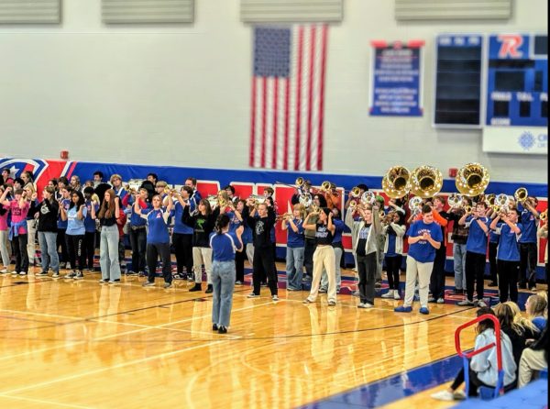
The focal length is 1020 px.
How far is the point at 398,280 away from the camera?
1900 centimetres

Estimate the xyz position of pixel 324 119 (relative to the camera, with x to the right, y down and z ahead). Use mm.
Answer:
(1117, -1931, 23234)

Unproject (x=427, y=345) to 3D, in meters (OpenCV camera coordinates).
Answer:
(2.18, 2.01, 14.56)

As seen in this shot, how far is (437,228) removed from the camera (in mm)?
17266

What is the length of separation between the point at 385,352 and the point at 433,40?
31.5 feet

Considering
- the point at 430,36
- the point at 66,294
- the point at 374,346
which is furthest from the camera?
the point at 430,36

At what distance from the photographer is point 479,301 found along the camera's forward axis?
18.0 m

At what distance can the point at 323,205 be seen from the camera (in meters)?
19.2

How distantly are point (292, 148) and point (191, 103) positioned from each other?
2903 millimetres

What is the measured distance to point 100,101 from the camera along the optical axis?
2562 cm

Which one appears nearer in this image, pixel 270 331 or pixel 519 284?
pixel 270 331

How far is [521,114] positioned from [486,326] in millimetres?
10425

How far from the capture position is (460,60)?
21.1 meters

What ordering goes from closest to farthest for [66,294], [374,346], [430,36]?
[374,346]
[66,294]
[430,36]

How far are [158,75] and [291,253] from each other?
7644mm

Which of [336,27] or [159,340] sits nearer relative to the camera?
[159,340]

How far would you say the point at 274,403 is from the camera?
11.2 metres

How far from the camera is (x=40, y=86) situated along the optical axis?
1043 inches

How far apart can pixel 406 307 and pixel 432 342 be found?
2.59 meters

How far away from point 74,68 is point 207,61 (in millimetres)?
3840

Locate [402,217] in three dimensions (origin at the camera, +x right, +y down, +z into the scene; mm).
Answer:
(2494, 259, 19891)

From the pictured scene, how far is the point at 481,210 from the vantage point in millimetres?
18125
